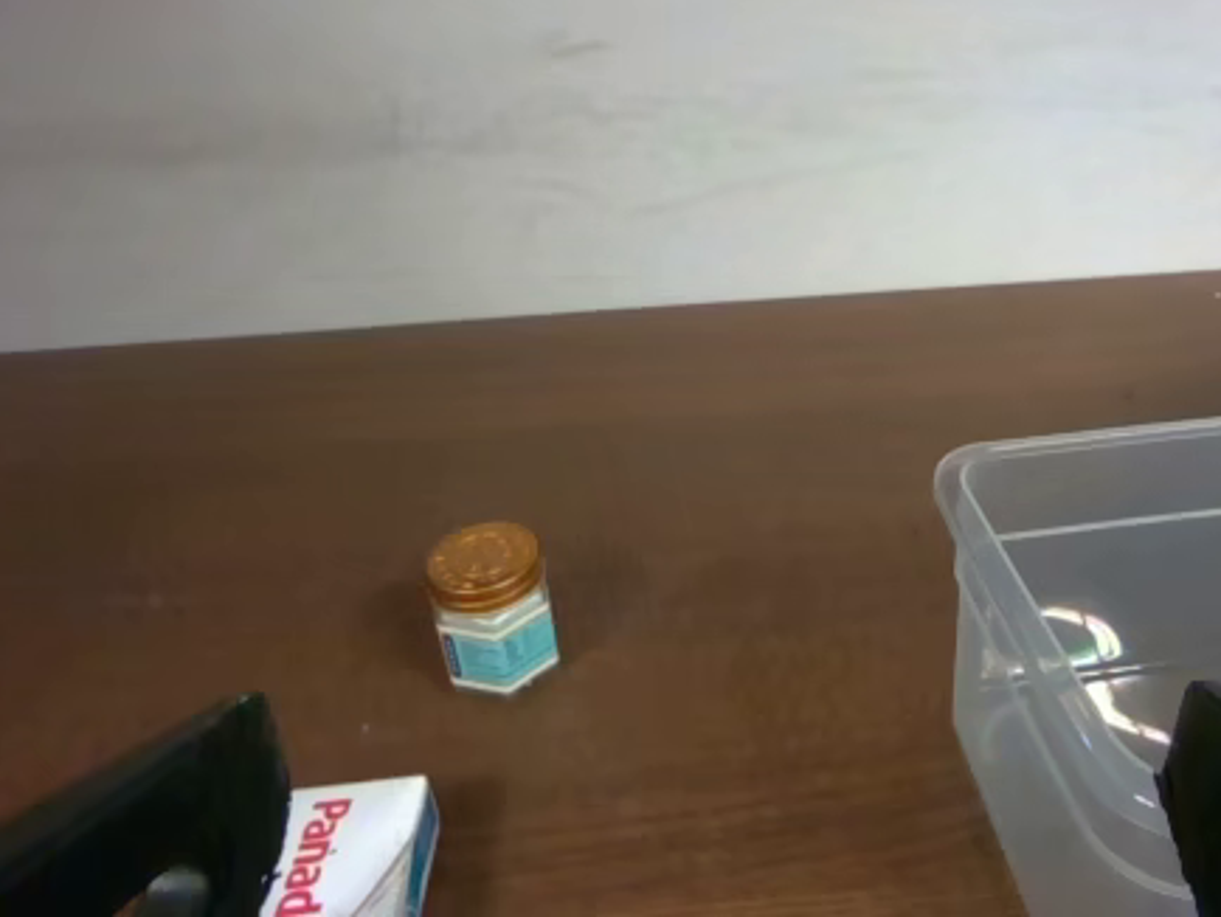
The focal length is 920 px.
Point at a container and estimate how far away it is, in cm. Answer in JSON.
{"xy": [485, 566], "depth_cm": 30.8}
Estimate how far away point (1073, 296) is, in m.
0.62
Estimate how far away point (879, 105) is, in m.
0.58
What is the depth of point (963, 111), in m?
0.58
